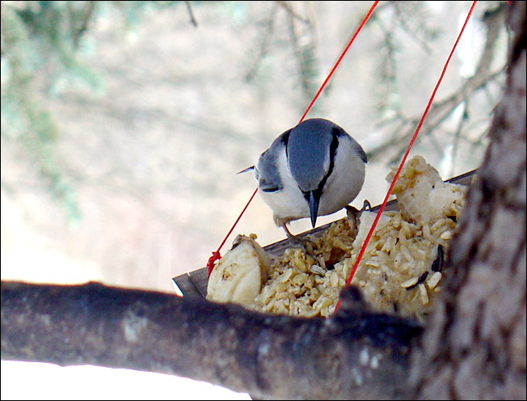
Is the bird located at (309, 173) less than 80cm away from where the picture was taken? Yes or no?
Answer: Yes.
